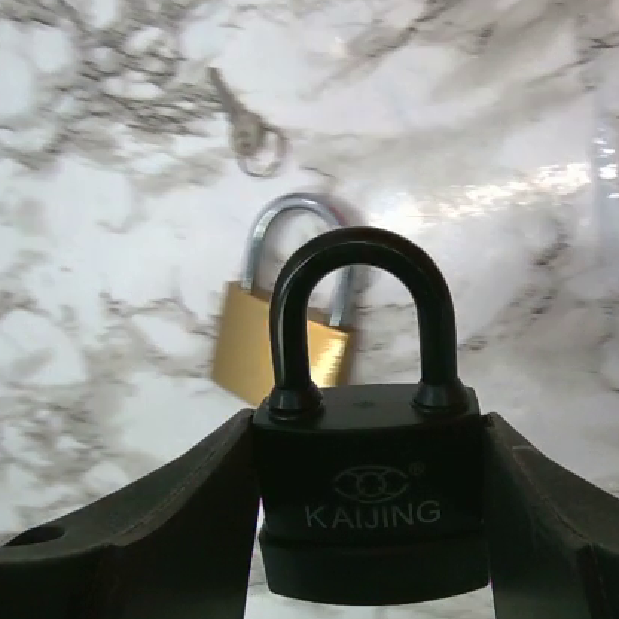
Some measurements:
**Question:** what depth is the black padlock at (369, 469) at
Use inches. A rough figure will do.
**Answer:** 5

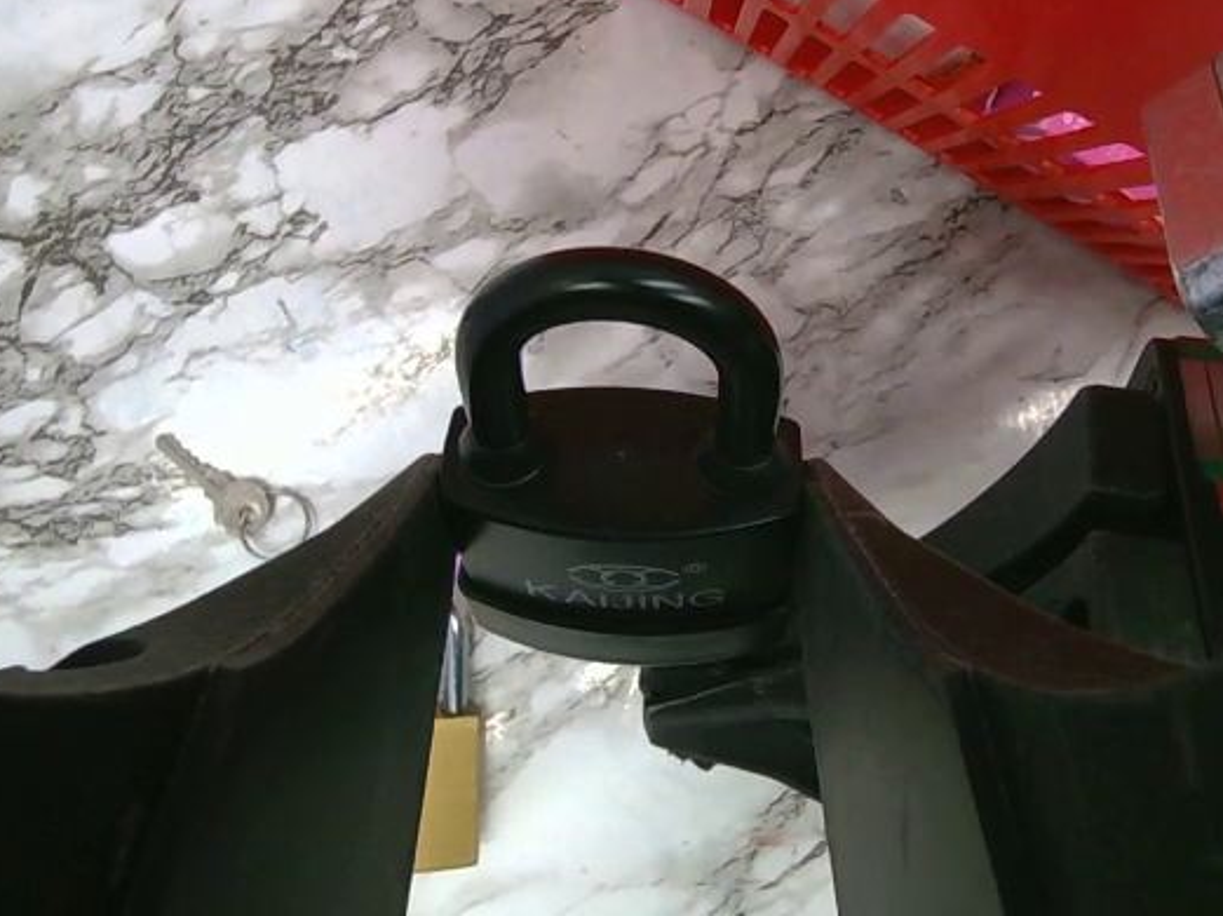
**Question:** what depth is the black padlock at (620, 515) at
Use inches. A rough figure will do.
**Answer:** 5

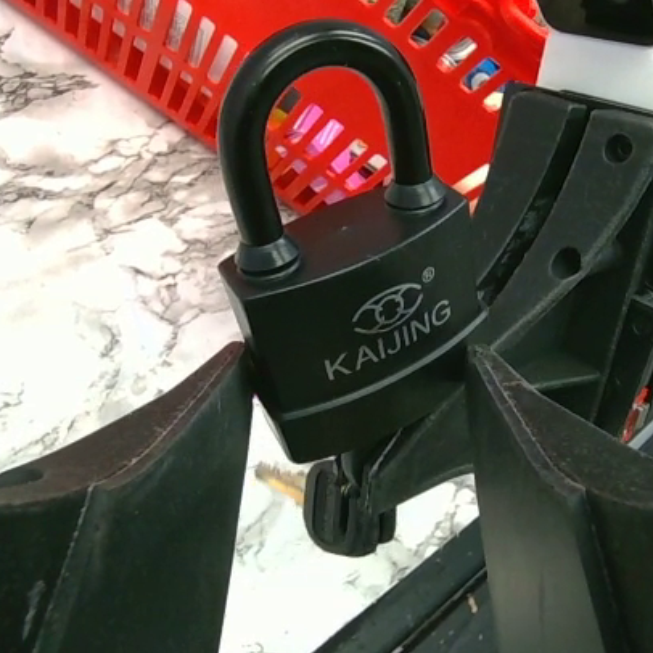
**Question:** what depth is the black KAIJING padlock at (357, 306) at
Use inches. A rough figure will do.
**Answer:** 5

